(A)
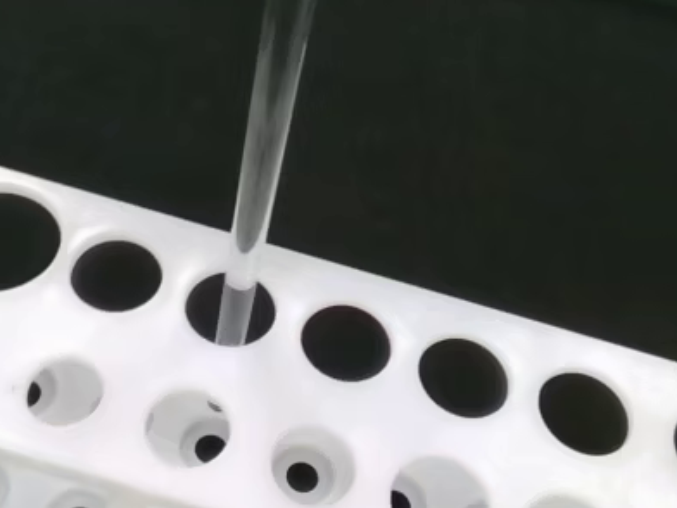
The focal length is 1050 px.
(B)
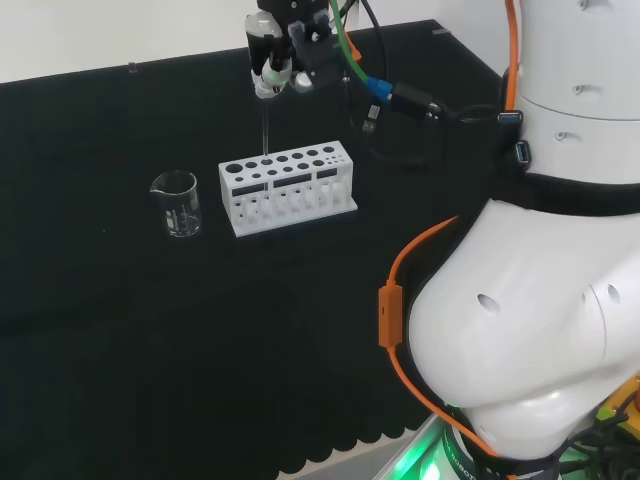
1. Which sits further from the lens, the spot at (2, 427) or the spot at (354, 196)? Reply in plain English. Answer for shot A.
Between the spot at (354, 196) and the spot at (2, 427), the greater distance from the camera belongs to the spot at (354, 196).
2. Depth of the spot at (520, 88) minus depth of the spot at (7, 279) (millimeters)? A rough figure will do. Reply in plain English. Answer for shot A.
The camera's distance to the spot at (520, 88) is greater than its distance to the spot at (7, 279) by 83 millimeters.
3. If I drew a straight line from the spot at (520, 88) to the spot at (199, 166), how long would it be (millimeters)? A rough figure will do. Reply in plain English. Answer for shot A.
The distance separating the spot at (520, 88) and the spot at (199, 166) is roughly 139 millimeters.
